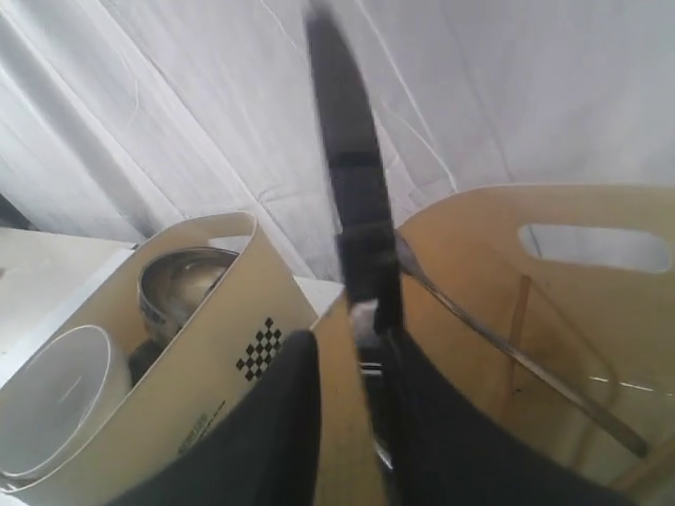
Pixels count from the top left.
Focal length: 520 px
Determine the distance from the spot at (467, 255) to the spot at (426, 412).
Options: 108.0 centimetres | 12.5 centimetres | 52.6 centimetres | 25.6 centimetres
25.6 centimetres
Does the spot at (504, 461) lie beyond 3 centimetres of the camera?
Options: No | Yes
Yes
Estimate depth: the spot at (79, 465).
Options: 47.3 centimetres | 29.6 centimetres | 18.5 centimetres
29.6 centimetres
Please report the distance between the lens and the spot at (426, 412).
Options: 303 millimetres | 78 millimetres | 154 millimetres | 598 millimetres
78 millimetres
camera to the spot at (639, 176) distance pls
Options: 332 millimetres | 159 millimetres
332 millimetres
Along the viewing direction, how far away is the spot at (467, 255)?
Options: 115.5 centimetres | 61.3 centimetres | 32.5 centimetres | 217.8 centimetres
32.5 centimetres
